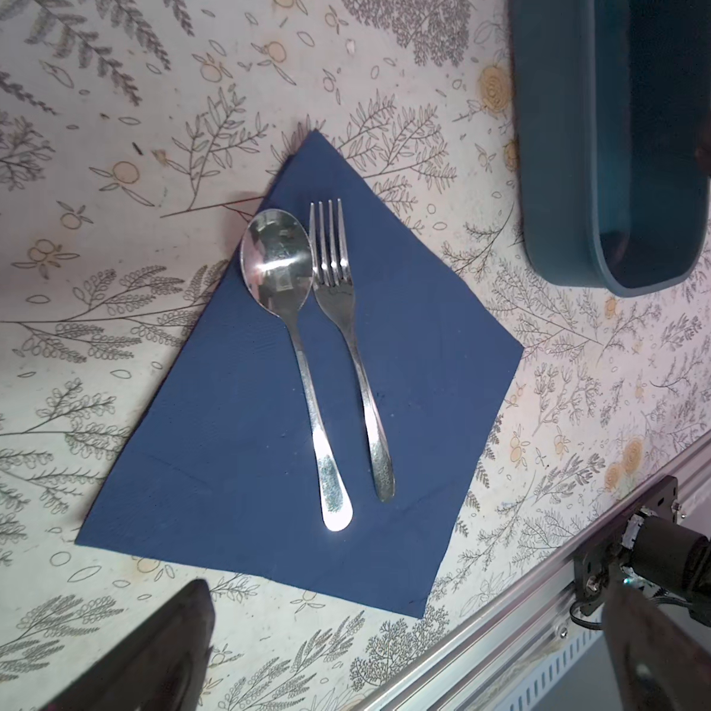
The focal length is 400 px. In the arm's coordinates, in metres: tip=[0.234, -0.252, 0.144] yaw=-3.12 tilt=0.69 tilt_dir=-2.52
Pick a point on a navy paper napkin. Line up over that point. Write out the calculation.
Navy paper napkin: at (208, 497)
Where the gripper would land: (257, 458)
Gap right in the image: about -0.023 m
Gap up in the image: about -0.014 m
Image right, in the arm's axes = (cos(yaw), sin(yaw)) = (cos(-3.12), sin(-3.12)) = (-1.000, -0.022)
Image up, in the arm's axes = (-sin(yaw), cos(yaw)) = (0.022, -1.000)
Move = gap right * image right + gap up * image up = -0.023 * (-1.000, -0.022) + (-0.014) * (0.022, -1.000) = (0.023, 0.015) m
New position = tip + move = (0.234, -0.252) + (0.023, 0.015) = (0.257, -0.237) m
Length of the move = sqrt(0.023^2 + 0.015^2) = 0.027 m
Lined up to begin with (within 0.02 m)? 0.027 >= 0.02, so no
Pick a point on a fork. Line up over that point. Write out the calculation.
Fork: at (334, 290)
Where the gripper would land: (257, 458)
Gap right in the image: about 0.041 m
Gap up in the image: about 0.081 m
Image right, in the arm's axes = (cos(yaw), sin(yaw)) = (cos(-3.12), sin(-3.12)) = (-1.000, -0.022)
Image up, in the arm's axes = (-sin(yaw), cos(yaw)) = (0.022, -1.000)
Move = gap right * image right + gap up * image up = 0.041 * (-1.000, -0.022) + 0.081 * (0.022, -1.000) = (-0.039, -0.082) m
New position = tip + move = (0.234, -0.252) + (-0.039, -0.082) = (0.195, -0.334) m
Length of the move = sqrt((-0.039)^2 + (-0.082)^2) = 0.091 m
Lined up to begin with (within 0.02 m)? 0.091 >= 0.02, so no
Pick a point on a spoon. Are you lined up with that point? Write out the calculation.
Spoon: at (275, 243)
Where the gripper would land: (257, 458)
Gap right in the image: about 0.007 m
Gap up in the image: about 0.098 m
Image right, in the arm's axes = (cos(yaw), sin(yaw)) = (cos(-3.12), sin(-3.12)) = (-1.000, -0.022)
Image up, in the arm's axes = (-sin(yaw), cos(yaw)) = (0.022, -1.000)
Move = gap right * image right + gap up * image up = 0.007 * (-1.000, -0.022) + 0.098 * (0.022, -1.000) = (-0.005, -0.098) m
New position = tip + move = (0.234, -0.252) + (-0.005, -0.098) = (0.229, -0.350) m
Length of the move = sqrt((-0.005)^2 + (-0.098)^2) = 0.098 m
Lined up (within 0.02 m)? 0.098 >= 0.02, so no
